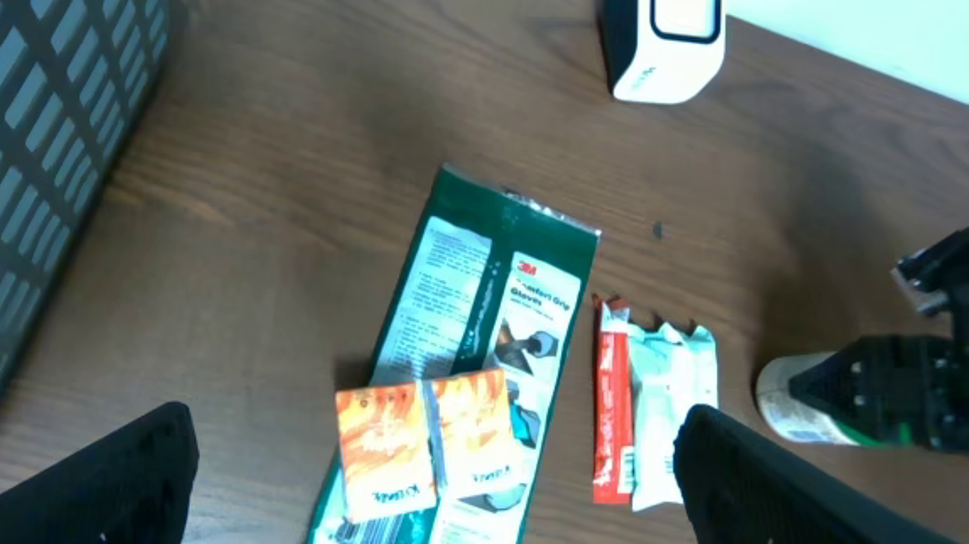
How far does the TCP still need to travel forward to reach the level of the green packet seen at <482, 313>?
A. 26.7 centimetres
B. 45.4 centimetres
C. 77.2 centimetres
A
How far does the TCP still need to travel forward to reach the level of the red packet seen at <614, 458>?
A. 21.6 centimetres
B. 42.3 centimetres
A
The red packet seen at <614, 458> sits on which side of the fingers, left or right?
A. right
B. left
A
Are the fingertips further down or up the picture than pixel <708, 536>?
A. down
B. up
B
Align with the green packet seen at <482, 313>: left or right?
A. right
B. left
A
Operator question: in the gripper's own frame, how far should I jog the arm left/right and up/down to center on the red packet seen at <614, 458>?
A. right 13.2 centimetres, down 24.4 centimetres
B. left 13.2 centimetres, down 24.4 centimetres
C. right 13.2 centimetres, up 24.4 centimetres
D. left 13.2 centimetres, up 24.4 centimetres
A
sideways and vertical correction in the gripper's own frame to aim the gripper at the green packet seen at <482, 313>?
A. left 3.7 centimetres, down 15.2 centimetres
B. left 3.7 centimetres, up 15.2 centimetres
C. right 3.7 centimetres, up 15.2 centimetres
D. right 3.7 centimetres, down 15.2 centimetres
D
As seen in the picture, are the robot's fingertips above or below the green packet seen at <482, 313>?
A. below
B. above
A
